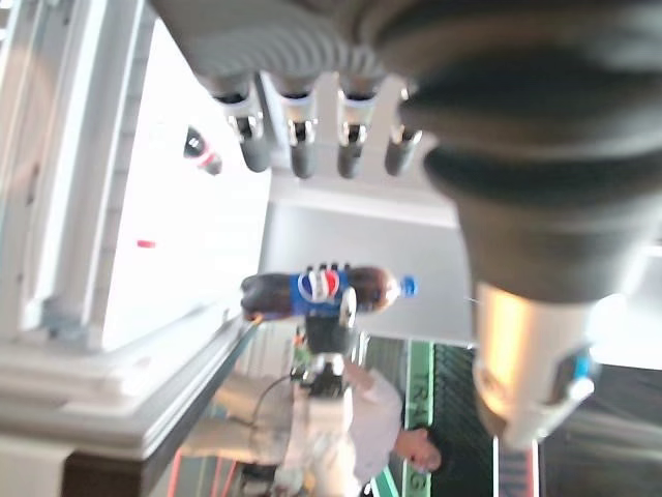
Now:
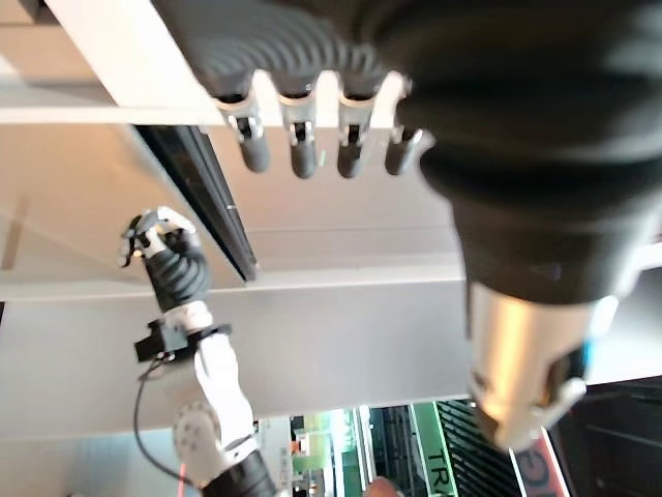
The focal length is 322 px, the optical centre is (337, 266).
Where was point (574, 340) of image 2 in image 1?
on the gripper
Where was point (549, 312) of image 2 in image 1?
on the gripper
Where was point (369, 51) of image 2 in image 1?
on the gripper
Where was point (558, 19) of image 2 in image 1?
on the gripper
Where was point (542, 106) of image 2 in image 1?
on the gripper
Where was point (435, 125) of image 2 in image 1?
on the gripper
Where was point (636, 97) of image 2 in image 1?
on the gripper
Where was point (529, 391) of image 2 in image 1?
on the gripper
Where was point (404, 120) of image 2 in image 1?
on the gripper
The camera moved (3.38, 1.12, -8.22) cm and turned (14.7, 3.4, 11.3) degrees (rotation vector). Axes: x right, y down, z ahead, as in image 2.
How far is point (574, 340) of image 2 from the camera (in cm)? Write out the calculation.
Same point in image 1: it moves with the camera, so can't triangulate
Estimated depth ≈ 7.4 cm
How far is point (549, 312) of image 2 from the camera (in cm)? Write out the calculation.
Same point in image 1: it moves with the camera, so can't triangulate
Estimated depth ≈ 7.0 cm
